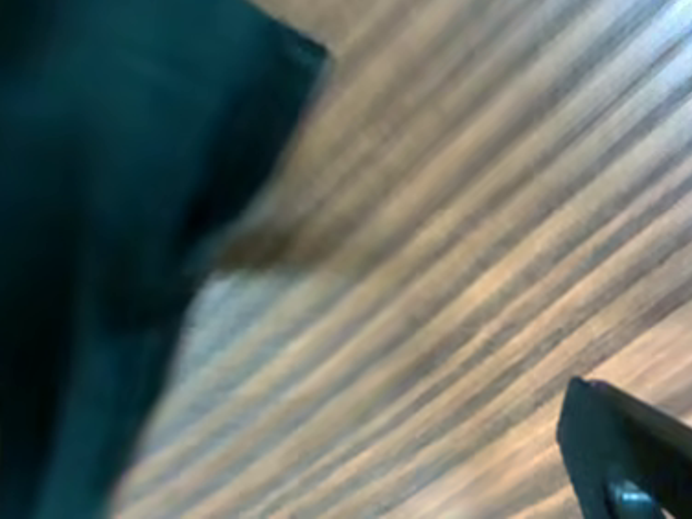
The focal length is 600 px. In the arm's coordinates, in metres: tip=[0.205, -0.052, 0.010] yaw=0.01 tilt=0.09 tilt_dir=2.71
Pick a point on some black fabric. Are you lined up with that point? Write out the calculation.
Black fabric: at (6, 102)
Going straight down, the gripper lands at: (303, 313)
Offset right in the image ≈ -0.053 m
Offset up in the image ≈ 0.042 m
Image right, in the arm's axes = (cos(yaw), sin(yaw)) = (cos(0.01), sin(0.01)) = (1.000, 0.010)
Image up, in the arm's axes = (-sin(yaw), cos(yaw)) = (-0.010, 1.000)
Move = offset right × image right + offset up × image up = -0.053 × (1.000, 0.010) + 0.042 × (-0.010, 1.000) = (-0.053, 0.041) m
Target = tip + move = (0.205, -0.052) + (-0.053, 0.041) = (0.152, -0.011) m
Length of the move = √((-0.053)² + 0.041²) = 0.067 m
Lined up (within 0.02 m)? 0.067 ≥ 0.02, so no
